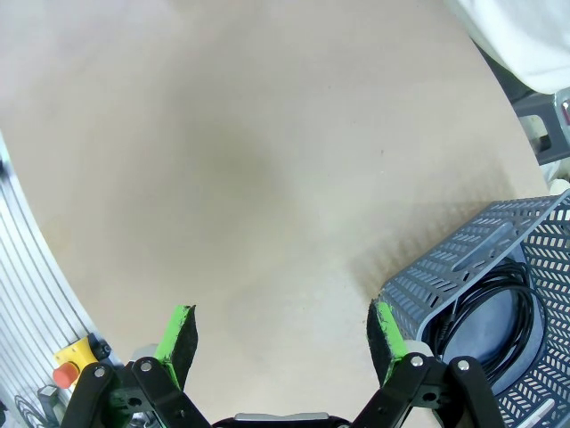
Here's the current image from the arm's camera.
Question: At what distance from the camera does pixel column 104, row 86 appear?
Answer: 0.312 m

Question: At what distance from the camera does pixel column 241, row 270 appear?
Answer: 0.334 m

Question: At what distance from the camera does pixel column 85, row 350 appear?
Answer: 0.441 m

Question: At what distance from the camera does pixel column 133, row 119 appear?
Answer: 0.317 m

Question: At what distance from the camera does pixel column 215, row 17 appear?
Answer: 0.311 m

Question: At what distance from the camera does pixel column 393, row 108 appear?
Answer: 0.326 m

